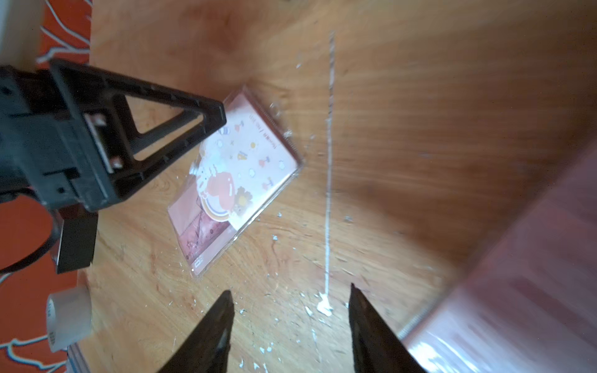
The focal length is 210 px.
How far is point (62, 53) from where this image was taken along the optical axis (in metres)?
0.428

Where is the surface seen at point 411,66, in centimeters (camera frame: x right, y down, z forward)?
(6.8, -6.1, 11.8)

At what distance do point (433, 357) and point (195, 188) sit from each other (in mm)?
219

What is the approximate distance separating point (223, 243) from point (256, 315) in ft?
0.214

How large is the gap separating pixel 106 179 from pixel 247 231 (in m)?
0.104

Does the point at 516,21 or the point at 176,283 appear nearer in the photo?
the point at 516,21

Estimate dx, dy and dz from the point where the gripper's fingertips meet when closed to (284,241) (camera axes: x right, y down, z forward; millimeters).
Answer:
(-7, -7, 70)

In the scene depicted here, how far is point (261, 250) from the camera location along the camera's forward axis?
177 mm

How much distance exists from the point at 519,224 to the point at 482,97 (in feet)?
0.190

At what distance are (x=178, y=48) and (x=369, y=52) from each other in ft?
0.751

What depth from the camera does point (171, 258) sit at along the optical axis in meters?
0.254

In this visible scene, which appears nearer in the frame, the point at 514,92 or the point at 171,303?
the point at 514,92

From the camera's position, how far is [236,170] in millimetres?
177

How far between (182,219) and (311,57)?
194 mm

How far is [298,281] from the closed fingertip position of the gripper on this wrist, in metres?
0.065

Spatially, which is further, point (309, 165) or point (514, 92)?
point (309, 165)

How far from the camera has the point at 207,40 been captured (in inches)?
8.59

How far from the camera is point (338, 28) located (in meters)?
0.142

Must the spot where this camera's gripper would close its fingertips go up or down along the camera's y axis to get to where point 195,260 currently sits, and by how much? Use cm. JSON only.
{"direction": "down", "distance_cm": 2.6}

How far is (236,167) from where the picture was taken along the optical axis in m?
0.177

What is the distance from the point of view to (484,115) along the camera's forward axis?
3.99 inches

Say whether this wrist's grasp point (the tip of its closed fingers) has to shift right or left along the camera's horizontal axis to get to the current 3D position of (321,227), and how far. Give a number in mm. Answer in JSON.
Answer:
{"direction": "right", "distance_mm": 20}

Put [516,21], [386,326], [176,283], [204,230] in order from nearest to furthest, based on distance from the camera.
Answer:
[386,326] < [516,21] < [204,230] < [176,283]

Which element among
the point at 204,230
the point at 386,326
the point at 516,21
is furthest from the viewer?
the point at 204,230

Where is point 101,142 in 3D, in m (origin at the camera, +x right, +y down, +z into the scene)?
(-0.104, -0.020, 0.115)

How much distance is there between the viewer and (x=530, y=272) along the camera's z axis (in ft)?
0.301

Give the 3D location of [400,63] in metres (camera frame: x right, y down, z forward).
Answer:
(0.063, -0.064, 0.121)
